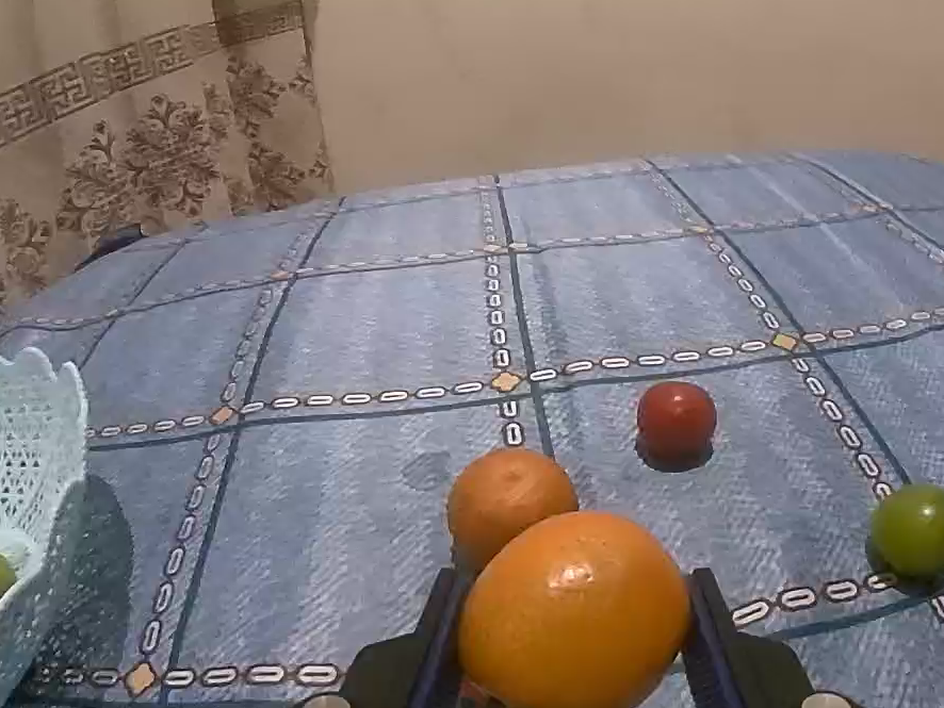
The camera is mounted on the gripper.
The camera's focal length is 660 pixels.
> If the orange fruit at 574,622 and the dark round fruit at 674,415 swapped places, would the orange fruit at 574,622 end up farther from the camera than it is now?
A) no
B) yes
B
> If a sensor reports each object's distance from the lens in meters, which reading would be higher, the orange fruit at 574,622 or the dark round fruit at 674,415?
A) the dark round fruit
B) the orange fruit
A
